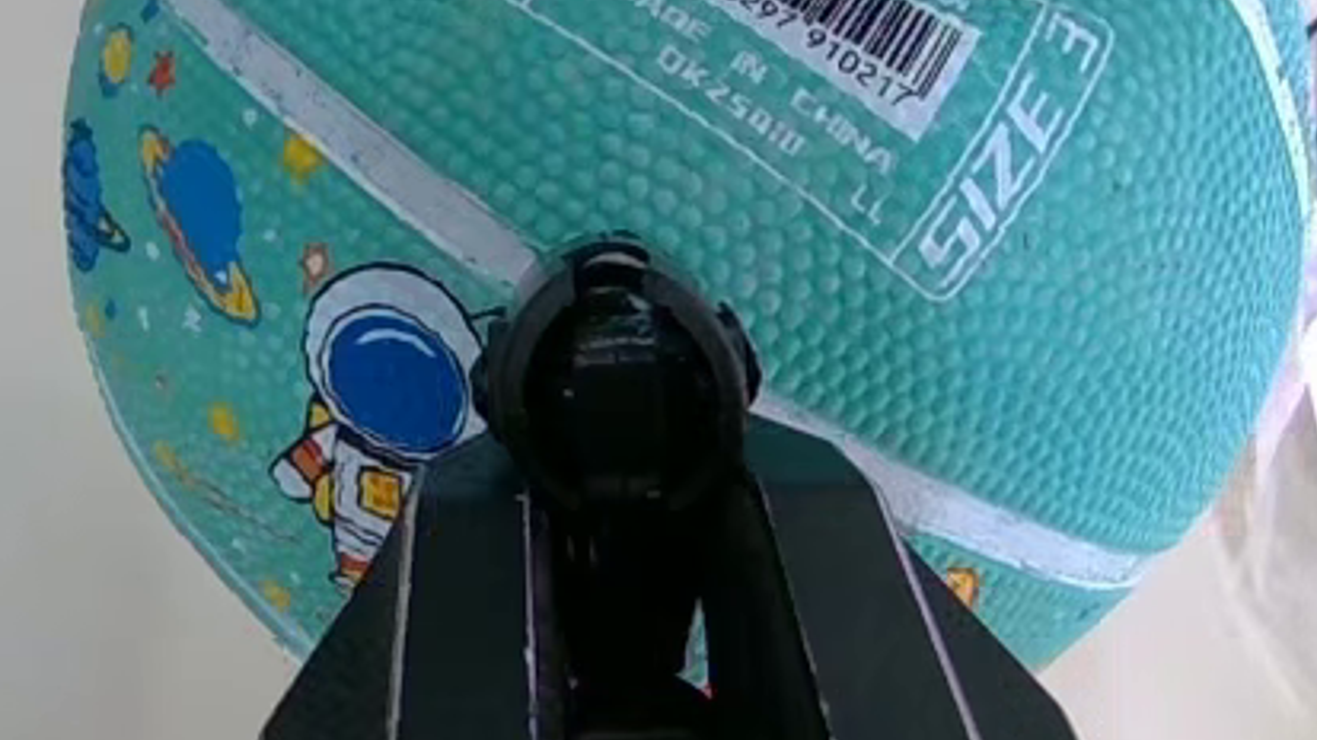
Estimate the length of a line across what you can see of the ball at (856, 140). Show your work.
True span ~ 12.9 cm
Endpoints: (65, 140), (1309, 140)
Span in the image = 1309 - 65 = 1244 px
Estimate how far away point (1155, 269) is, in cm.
11.0
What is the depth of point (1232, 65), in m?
0.115
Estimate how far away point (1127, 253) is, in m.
0.109
